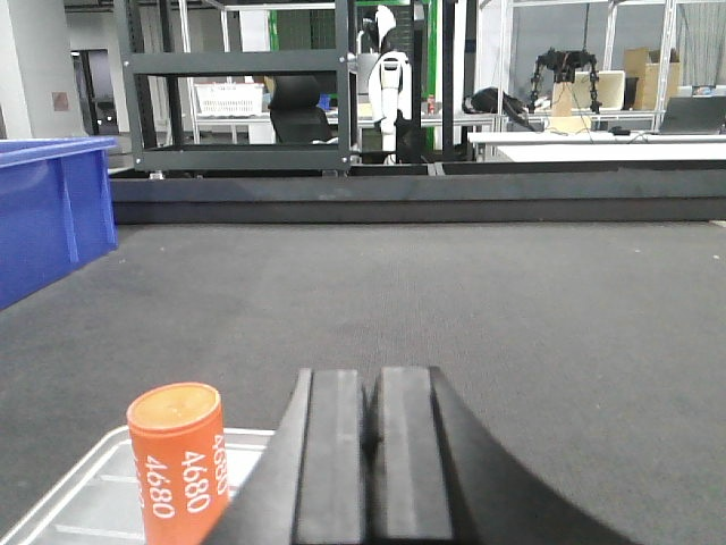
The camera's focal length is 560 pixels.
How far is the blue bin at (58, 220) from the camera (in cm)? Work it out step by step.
Physical size ≈ 18.2 cm
Opposite edges: (58, 140), (58, 277)
Size in the image = 277 − 140 = 137 px
Distance from the camera = focal length × physical size ÷ size in the image = 560 × 18.2 ÷ 137 = 74.4 cm
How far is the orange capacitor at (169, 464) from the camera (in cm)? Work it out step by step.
Physical size ≈ 4.5 cm
Opposite edges: (136, 468), (226, 460)
Size in the image = √((226 − 136)² + (468 − 460)²) = 90 px
Distance from the camera = focal length × physical size ÷ size in the image = 560 × 4.5 ÷ 90 = 28.0 cm
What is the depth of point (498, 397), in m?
0.45
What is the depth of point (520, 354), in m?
0.52
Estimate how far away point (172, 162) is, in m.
1.75
